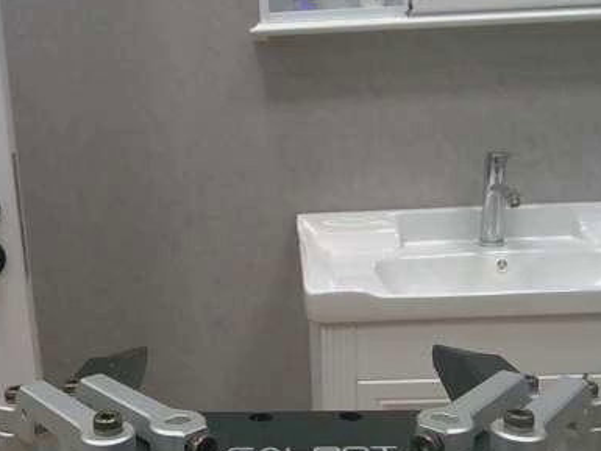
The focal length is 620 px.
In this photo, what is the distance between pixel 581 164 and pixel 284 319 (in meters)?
0.71

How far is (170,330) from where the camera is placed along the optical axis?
1.37 meters

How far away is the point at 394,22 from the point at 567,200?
54.8cm

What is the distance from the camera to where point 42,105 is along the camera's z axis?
4.169 ft

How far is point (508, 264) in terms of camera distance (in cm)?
123.5

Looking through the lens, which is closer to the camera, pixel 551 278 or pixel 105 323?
pixel 551 278

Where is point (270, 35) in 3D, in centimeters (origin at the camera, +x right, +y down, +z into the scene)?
(-5.6, -35.7, 114.4)

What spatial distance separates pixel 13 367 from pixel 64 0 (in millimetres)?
799

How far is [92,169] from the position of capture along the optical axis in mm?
1298

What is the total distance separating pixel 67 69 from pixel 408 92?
2.342 feet

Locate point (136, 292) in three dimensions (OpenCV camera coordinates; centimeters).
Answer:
(-36.6, 14.9, 135.3)

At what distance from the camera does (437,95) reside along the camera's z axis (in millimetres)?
1293

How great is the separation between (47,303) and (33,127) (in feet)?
1.29

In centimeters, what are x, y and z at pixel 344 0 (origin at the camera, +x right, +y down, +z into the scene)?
(8.7, -45.6, 124.8)

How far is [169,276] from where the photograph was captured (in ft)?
4.42

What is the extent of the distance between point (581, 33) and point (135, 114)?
93.4cm

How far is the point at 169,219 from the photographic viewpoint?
4.344 feet

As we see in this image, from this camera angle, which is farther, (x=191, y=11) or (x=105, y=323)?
(x=105, y=323)

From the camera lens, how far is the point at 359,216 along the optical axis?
52.01 inches

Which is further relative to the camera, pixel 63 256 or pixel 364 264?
pixel 63 256

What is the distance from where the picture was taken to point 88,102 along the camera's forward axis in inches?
50.07
